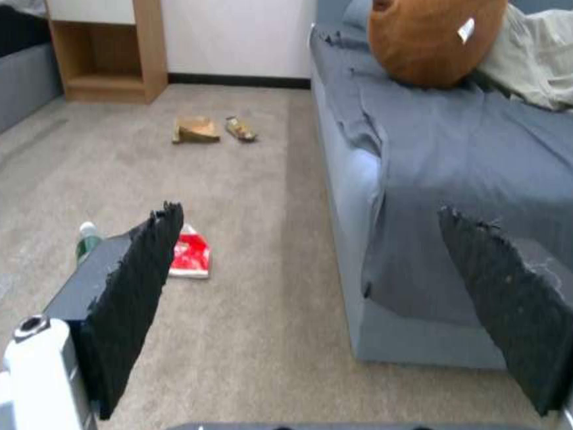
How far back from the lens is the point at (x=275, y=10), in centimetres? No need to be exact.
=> Approximately 175 cm
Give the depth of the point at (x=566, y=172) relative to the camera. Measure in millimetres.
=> Approximately 437 mm
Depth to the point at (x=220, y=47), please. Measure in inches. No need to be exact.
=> Approximately 71 in
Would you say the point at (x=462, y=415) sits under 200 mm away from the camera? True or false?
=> False
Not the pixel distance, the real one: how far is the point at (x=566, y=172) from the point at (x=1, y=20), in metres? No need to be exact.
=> Approximately 1.84 m
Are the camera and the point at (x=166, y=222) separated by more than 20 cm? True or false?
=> False
